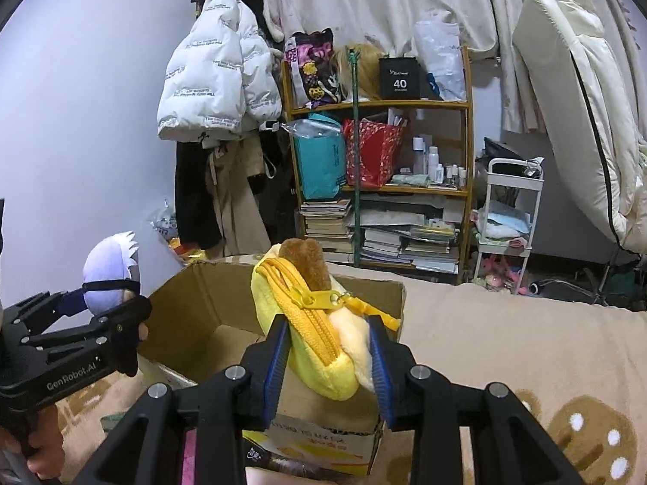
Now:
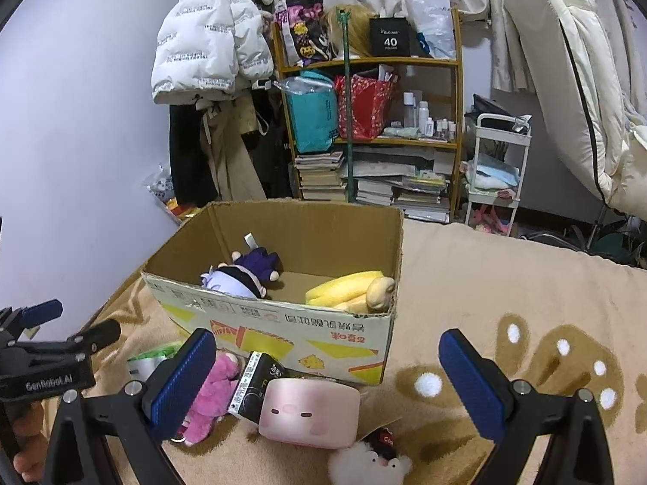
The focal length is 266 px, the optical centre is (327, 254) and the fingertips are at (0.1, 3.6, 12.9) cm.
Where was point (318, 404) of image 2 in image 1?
out of view
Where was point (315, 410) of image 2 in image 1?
out of view
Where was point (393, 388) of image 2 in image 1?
[383, 478]
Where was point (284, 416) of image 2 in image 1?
out of view
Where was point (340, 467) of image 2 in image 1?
out of view
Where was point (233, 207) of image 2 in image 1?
[219, 268]
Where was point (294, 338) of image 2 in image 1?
[269, 433]
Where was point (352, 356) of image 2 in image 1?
[334, 456]
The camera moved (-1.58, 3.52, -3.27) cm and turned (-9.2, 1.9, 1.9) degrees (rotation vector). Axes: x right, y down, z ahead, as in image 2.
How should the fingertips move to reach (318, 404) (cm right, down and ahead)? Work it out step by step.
In image 1: out of view, so can't triangulate
Depth ~ 17.0 cm
Right of the camera ~ -0.7 cm
Down from the camera ~ 10.9 cm
Offset = (right, down, depth) - fingertips = (-0.7, 10.9, 17.0) - (0.1, 3.6, 12.9) = (-0.8, 7.3, 4.1) cm
Between the fingers? no
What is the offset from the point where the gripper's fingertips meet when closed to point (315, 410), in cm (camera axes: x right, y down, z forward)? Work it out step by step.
In image 1: out of view, so can't triangulate
Depth ~ 16.7 cm
Right of the camera ~ -0.9 cm
Down from the camera ~ 11.2 cm
Offset = (right, down, depth) - fingertips = (-0.9, 11.2, 16.7) - (0.1, 3.6, 12.9) = (-1.0, 7.6, 3.8) cm
Between the fingers? no
